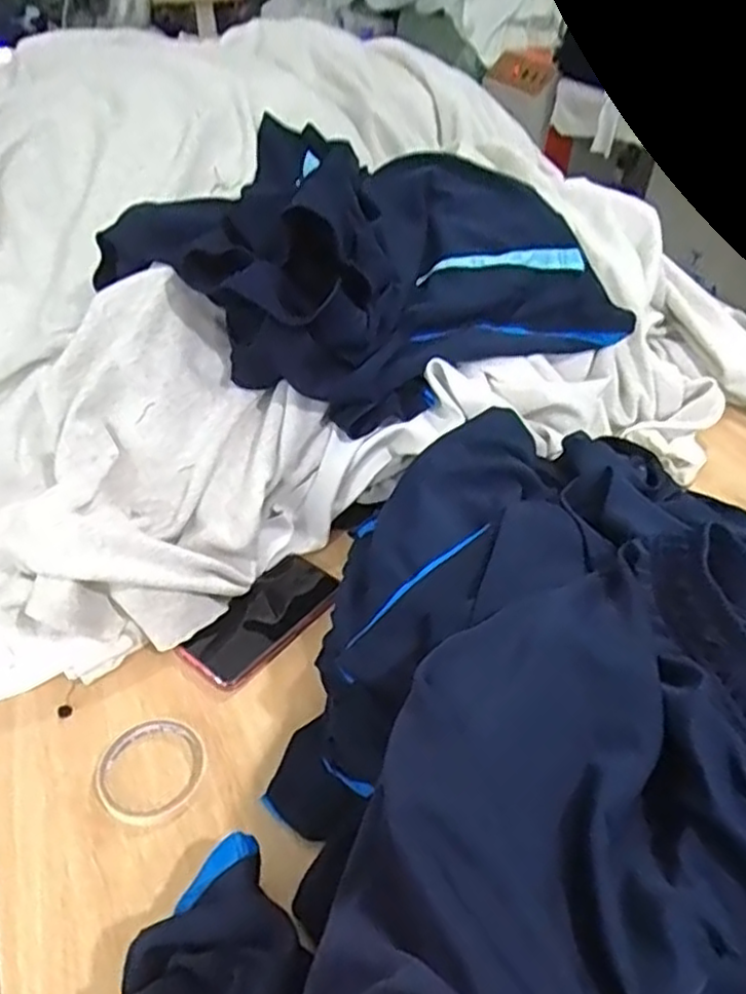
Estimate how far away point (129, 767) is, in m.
0.58
